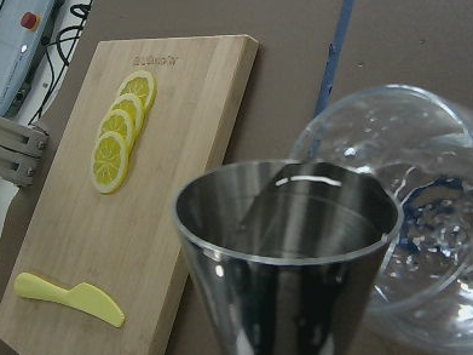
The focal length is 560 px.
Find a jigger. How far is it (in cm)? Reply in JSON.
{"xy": [286, 238], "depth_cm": 16.8}
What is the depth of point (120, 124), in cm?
54.5
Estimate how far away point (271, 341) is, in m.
0.132
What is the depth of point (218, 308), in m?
0.138
